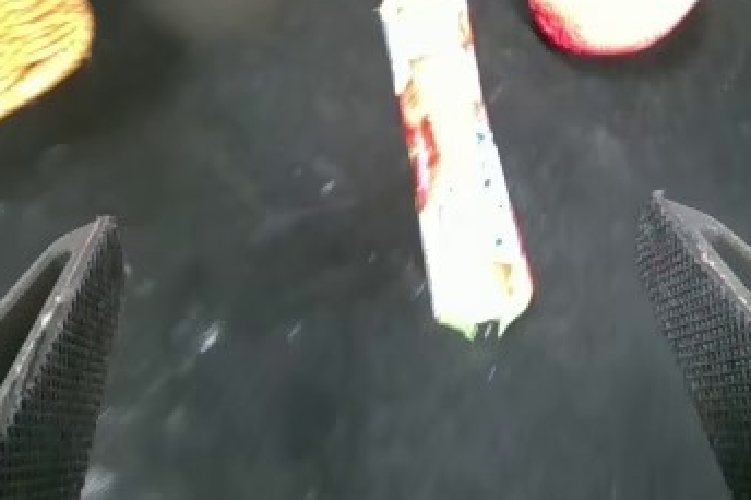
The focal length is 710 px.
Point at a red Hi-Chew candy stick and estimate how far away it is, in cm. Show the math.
Location: (474, 256)
Endpoints: (410, 163), (494, 149)
Span in pixels = √((494 - 410)² + (163 - 149)²) = 85 px
Real span ≈ 3.0 cm
Distance = focal length · real span / span in pixels = 710 · 3.0 / 85 = 25.1 cm
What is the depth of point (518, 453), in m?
0.234
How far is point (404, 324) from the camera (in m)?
0.241
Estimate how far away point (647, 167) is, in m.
0.280
